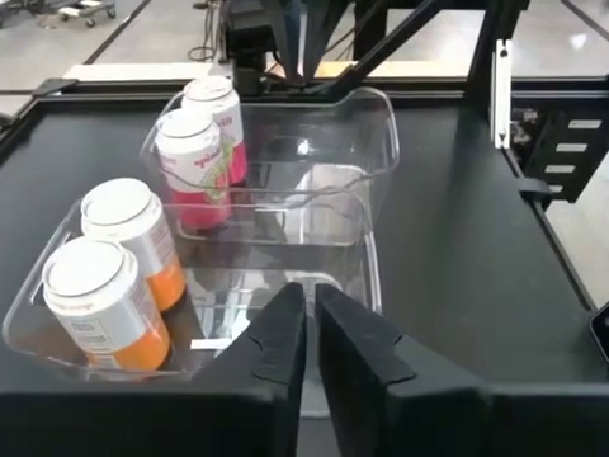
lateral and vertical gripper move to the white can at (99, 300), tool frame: left: 13.1 cm, down: 8.3 cm
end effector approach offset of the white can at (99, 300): 14.9 cm
